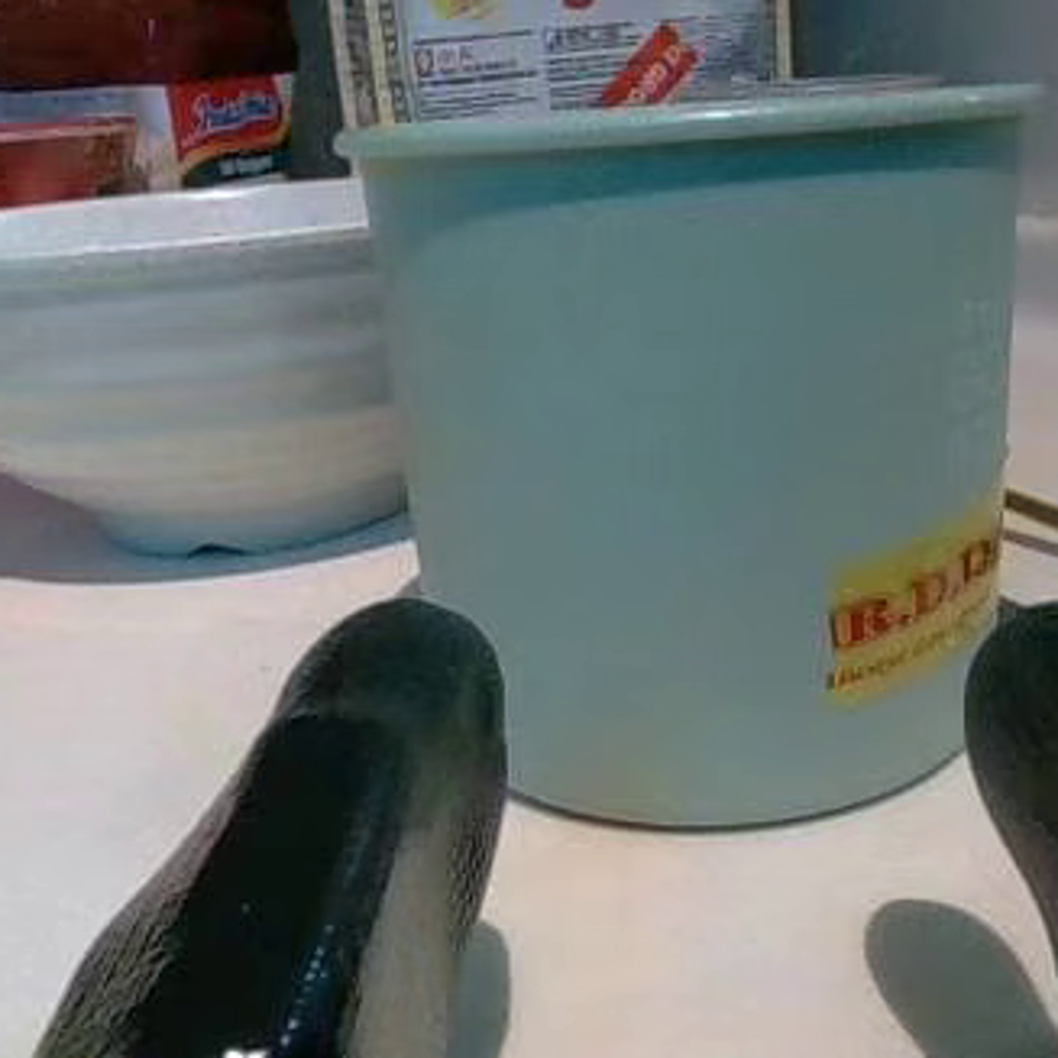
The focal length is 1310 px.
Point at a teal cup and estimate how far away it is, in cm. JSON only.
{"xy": [700, 338], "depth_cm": 13.7}
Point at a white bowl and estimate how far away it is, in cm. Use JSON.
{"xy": [160, 360], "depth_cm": 22.4}
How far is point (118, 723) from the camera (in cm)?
20.3
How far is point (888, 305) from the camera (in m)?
0.140
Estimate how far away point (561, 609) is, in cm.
15.7
